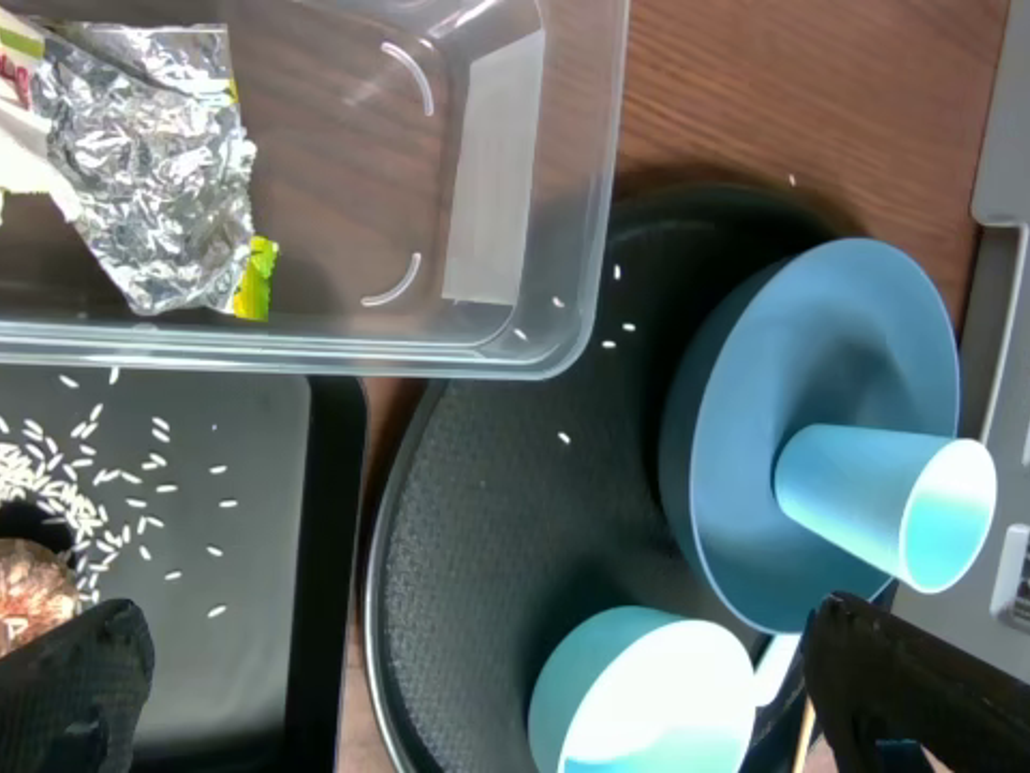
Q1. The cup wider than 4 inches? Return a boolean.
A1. False

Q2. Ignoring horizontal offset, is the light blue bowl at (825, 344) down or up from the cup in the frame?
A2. Up

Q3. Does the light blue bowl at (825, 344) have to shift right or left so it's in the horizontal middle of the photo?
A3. Left

